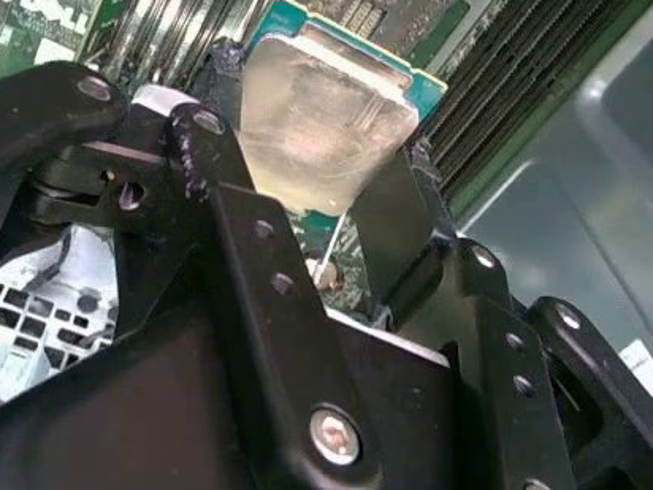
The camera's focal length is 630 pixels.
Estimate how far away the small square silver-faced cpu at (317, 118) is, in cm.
15.2
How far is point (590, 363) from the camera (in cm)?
10.2
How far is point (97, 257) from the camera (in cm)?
32.1
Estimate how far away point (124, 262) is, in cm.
10.6
